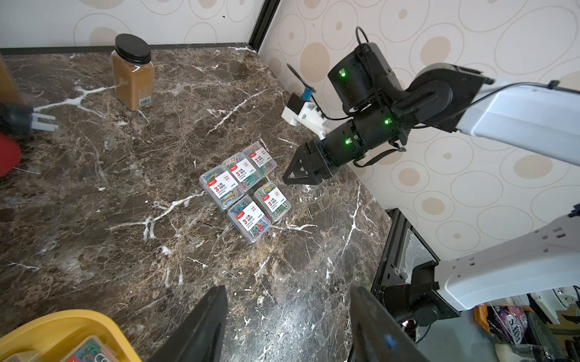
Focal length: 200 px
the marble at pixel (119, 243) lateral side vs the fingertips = Left.
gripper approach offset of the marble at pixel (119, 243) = 0.15 metres.
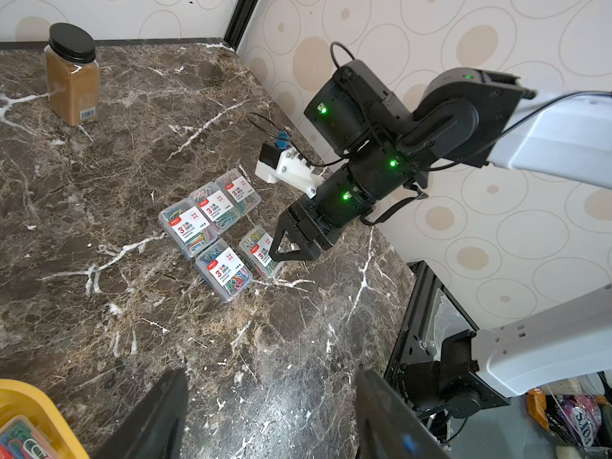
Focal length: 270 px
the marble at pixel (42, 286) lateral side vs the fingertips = Left.
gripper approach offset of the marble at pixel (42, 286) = 0.16 metres.
